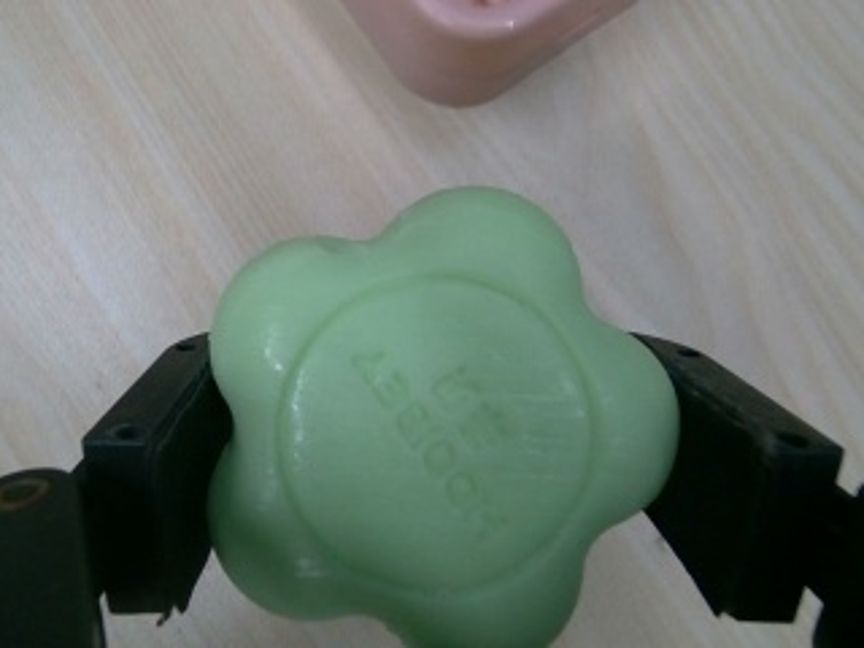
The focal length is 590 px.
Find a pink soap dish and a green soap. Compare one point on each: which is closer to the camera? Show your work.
Pink soap dish: at (463, 47), depth ≈ 13.4 cm
Green soap: at (454, 414), depth ≈ 6.9 cm
Comparison: 6.9 < 13.4
Answer: green soap
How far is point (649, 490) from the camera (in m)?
0.07
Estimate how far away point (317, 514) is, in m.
0.07
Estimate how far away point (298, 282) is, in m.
0.07
